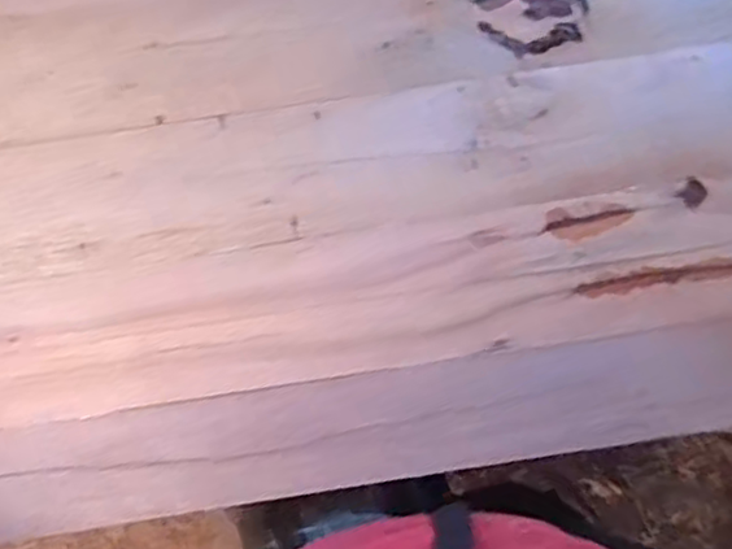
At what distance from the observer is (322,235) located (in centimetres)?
63.4

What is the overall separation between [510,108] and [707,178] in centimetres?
16.7

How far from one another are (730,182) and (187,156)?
0.44m

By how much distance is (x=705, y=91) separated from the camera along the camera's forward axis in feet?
2.21

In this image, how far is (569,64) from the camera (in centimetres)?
66.9

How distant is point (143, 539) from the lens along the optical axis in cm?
146.5

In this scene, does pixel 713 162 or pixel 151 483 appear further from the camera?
pixel 713 162

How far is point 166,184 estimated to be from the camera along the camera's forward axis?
630 mm

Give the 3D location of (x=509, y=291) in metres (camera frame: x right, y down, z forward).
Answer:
(0.109, 0.009, 0.648)

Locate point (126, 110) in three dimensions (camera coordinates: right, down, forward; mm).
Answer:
(-198, -135, 629)

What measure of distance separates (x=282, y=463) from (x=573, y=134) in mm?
348

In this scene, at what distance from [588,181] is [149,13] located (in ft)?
1.27

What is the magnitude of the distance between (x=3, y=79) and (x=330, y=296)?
324 mm

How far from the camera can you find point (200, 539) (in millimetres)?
1482

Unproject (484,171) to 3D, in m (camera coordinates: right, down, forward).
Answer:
(0.094, -0.086, 0.651)

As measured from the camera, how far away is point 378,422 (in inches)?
24.56

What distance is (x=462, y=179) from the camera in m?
0.65

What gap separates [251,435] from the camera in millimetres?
613

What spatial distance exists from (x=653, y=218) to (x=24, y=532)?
0.54m
